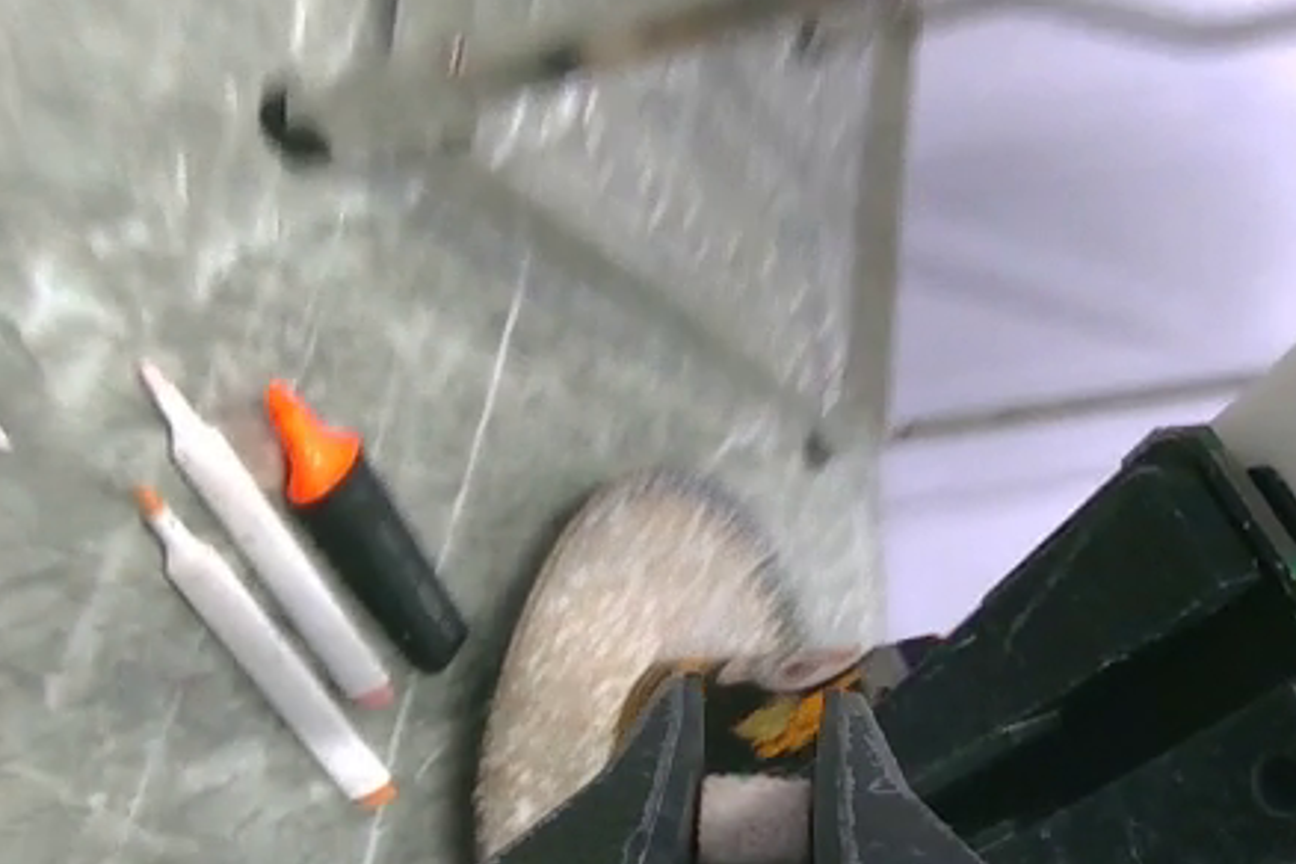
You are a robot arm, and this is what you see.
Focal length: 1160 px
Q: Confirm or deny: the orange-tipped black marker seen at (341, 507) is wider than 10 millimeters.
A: yes
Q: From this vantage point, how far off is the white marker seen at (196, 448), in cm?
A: 29 centimeters
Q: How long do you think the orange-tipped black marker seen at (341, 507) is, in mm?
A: 99 millimeters
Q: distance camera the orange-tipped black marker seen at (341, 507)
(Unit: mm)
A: 324 millimeters
